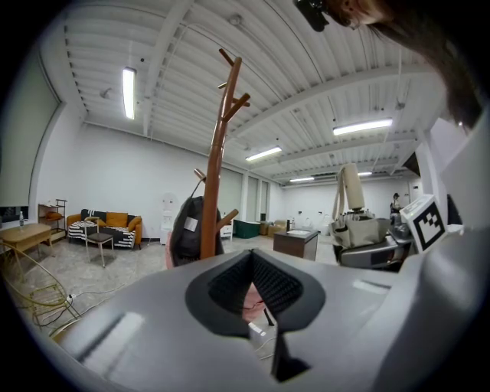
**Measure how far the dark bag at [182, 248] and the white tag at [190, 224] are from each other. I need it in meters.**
0.064 meters

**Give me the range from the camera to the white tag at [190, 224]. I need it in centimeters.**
25.8 centimeters

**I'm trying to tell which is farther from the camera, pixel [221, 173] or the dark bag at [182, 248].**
Pixel [221, 173]

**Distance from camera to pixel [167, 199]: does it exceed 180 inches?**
No

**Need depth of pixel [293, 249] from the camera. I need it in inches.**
53.9 inches

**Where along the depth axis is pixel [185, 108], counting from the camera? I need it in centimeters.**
175.8 centimeters

